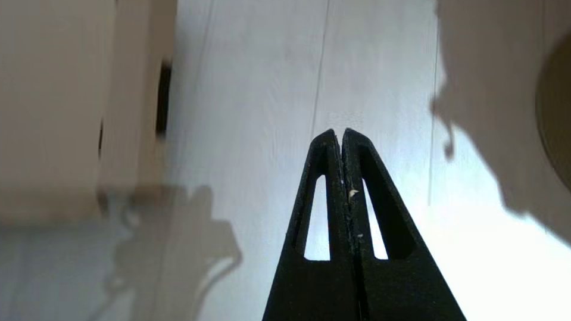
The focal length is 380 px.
Query: Distance of the shoebox located at (45,76) from camera < 0.8 m? (Y/N)
Result: Y.
Query: Let me know the depth of the spot at pixel (431,104).
Result: ~0.673 m.
Query: How much distance separates the camera from the spot at pixel (177,45)?
Result: ~0.681 m.
Query: Judge whether the spot at pixel (481,227) lies more than 0.32 m away from the camera. (Y/N)
Result: Y.
Query: Which of the spot at pixel (538,91) and the spot at pixel (124,97) is at the front, depth-wise?
Result: The spot at pixel (124,97).
